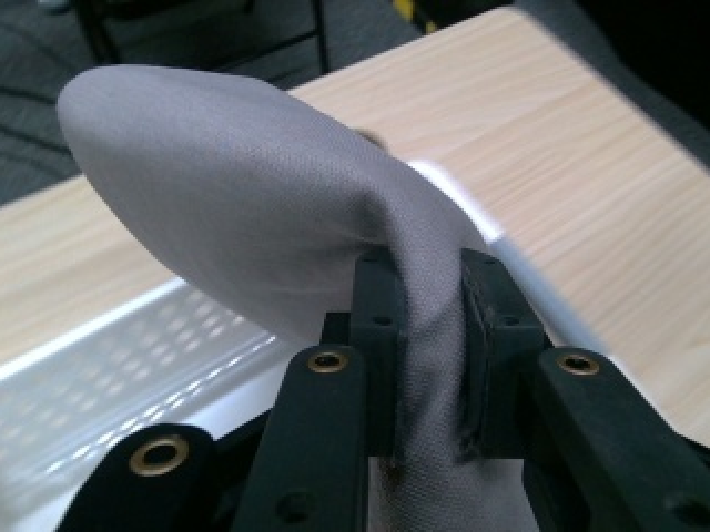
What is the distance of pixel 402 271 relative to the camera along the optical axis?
9.1cm

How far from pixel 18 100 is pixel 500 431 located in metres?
1.535

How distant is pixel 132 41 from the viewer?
1.401 metres

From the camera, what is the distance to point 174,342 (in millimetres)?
263

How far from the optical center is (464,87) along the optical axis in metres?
0.423

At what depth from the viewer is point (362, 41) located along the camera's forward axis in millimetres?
1424

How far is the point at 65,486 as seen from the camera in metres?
0.267

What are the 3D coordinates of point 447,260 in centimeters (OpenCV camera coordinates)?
(1.8, -0.1, 9.5)

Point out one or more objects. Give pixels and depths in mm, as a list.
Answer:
- grey cloth (251, 187): 98 mm

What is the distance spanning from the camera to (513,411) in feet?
0.253

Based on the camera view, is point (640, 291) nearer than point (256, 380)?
No

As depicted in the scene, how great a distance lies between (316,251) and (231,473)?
2.19 inches

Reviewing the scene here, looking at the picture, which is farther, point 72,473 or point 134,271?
point 134,271

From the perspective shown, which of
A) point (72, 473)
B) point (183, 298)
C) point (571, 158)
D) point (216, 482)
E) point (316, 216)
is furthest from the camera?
point (571, 158)

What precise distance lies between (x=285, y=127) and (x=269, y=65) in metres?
1.410

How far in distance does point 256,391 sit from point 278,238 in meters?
0.204

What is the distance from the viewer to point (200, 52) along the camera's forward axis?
1395 mm

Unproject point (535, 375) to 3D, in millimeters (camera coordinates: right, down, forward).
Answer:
(27, 17, 71)
